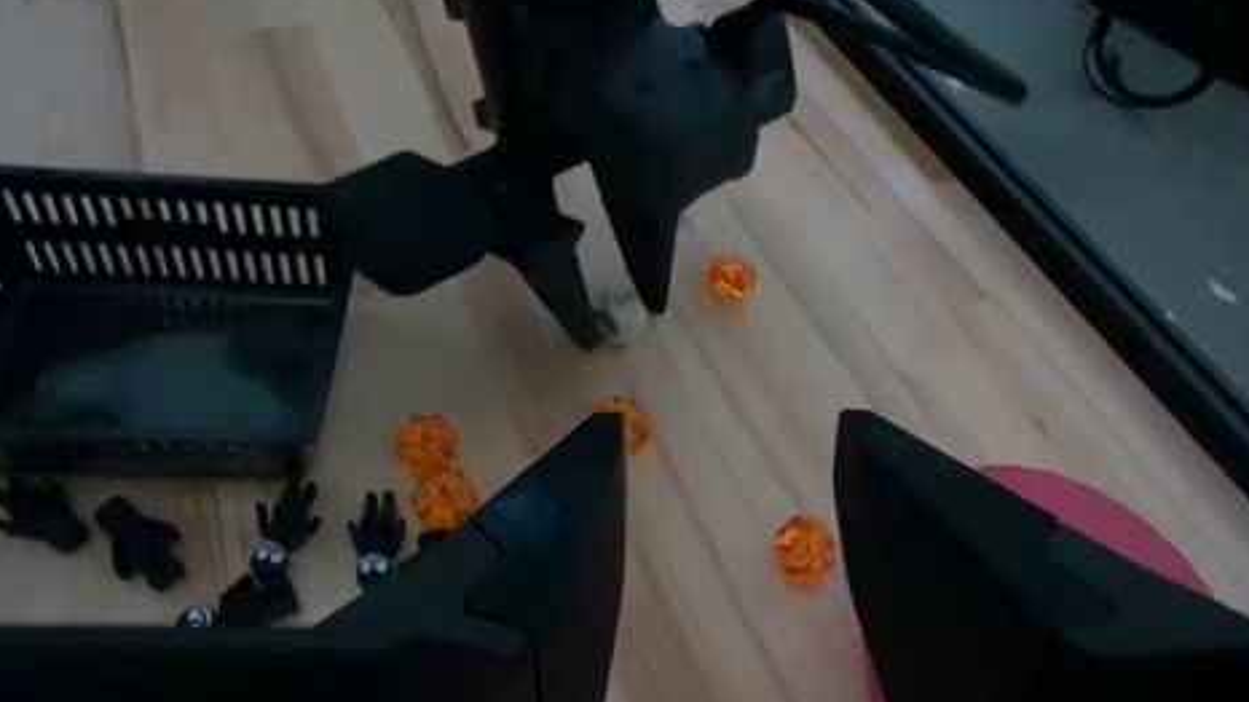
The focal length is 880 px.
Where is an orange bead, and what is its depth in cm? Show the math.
Position in the image: (805, 545)
Opposite edges: (805, 515), (805, 588)
Size in the image = 588 − 515 = 73 px
Real size ≈ 2.6 cm
Distance from the camera = focal length × real size ÷ size in the image = 880 × 2.6 ÷ 73 = 31.3 cm
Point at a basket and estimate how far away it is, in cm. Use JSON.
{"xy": [84, 325], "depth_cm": 33.9}
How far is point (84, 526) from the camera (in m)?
0.29
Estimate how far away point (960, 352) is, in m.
0.39
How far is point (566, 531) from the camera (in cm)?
7.2
